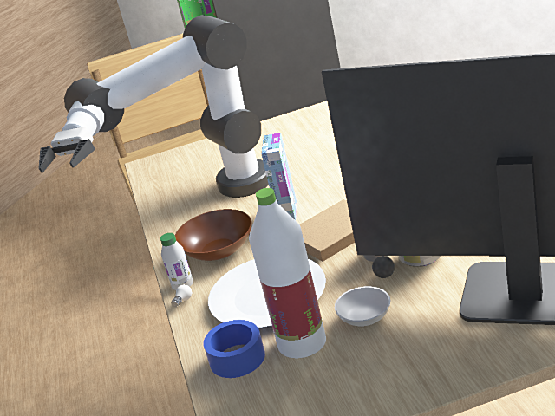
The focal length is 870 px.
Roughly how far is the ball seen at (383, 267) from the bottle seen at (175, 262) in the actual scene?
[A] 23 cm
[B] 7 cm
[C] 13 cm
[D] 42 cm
D
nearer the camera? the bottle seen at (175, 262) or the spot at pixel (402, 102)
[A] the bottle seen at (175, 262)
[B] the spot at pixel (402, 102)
B
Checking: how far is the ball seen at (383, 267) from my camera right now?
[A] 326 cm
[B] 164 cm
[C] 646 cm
B
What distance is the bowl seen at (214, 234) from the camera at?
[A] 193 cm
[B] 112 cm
A
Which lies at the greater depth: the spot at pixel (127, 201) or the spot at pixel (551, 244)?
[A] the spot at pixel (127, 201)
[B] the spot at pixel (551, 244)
A
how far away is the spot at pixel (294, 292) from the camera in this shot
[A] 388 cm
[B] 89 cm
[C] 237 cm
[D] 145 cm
D
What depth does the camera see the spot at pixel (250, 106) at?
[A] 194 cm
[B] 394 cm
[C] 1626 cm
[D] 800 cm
B
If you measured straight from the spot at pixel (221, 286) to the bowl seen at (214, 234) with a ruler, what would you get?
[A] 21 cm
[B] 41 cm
A
